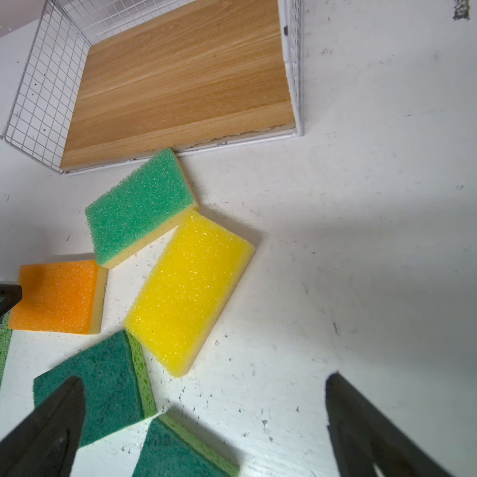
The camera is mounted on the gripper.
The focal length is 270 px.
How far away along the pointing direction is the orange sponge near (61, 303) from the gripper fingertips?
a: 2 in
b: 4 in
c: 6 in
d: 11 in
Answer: c
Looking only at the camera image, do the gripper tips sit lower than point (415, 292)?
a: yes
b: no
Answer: a
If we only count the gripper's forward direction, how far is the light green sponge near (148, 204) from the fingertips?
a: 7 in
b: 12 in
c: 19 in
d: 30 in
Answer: a
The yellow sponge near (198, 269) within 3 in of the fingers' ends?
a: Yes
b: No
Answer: b
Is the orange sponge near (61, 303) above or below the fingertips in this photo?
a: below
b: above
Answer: b
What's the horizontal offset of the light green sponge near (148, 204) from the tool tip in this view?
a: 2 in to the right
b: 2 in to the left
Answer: b
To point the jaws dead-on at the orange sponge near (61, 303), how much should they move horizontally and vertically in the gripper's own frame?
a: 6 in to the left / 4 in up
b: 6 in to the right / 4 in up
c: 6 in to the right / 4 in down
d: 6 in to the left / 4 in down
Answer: d
